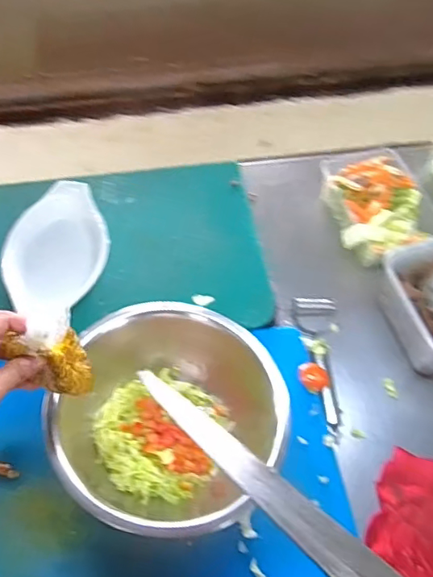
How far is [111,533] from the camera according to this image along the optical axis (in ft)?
1.72

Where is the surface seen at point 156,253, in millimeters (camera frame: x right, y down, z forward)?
(-86, -47, 719)

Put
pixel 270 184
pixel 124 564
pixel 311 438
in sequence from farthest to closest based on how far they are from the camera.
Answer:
pixel 270 184 > pixel 311 438 > pixel 124 564

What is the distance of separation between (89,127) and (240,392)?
1.483 feet

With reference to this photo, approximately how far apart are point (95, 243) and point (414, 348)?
0.42 meters

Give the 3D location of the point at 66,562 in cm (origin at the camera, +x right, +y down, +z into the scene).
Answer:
(-15.4, 27.8, 51.0)

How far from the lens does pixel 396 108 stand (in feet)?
0.61

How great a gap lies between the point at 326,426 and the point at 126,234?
35.5cm

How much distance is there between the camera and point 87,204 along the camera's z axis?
2.299 feet

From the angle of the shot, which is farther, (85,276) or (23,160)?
(85,276)

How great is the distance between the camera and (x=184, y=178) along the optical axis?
772 mm

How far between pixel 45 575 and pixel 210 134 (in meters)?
0.50

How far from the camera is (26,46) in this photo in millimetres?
165

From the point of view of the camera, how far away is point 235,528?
540mm

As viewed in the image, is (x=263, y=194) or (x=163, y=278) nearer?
(x=163, y=278)

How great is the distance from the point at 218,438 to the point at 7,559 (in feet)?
0.93

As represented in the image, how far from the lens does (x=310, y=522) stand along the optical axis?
0.39m

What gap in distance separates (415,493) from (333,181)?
1.388 ft

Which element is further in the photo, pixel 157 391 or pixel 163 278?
pixel 163 278

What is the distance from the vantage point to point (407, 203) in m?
0.76

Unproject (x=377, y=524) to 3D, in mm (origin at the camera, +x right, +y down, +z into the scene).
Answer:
(167, 251, 576)

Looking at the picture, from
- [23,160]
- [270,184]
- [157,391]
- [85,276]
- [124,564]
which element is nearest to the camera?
[23,160]

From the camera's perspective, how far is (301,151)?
197mm
